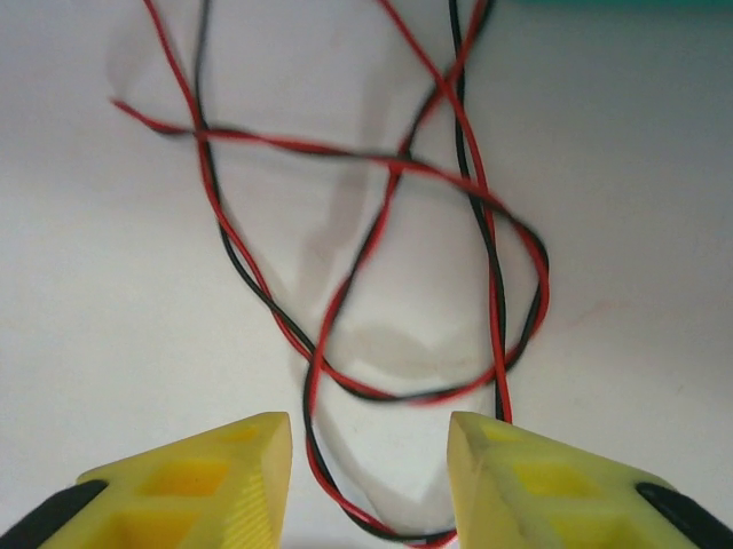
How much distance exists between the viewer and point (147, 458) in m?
0.07

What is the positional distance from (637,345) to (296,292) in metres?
0.14

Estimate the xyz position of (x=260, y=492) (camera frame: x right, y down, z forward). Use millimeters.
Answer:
(-17, 35, 72)

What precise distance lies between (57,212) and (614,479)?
271 mm

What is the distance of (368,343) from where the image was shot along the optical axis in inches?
7.82

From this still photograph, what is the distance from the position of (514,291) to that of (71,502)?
16.4 cm

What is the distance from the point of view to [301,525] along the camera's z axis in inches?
7.98

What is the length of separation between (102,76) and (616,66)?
0.808ft

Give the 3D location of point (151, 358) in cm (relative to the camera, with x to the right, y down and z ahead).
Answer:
(-10.5, 4.2, 22.2)

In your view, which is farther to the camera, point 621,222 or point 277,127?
point 277,127

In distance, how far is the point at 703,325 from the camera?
6.73 inches

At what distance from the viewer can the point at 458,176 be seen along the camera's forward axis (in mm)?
189

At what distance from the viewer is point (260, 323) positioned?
0.21 meters

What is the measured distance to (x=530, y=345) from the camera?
0.18m

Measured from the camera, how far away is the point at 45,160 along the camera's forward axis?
0.787 feet

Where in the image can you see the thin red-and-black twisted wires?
(395, 172)

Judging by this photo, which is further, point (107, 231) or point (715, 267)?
point (107, 231)

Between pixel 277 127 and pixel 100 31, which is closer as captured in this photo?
pixel 277 127
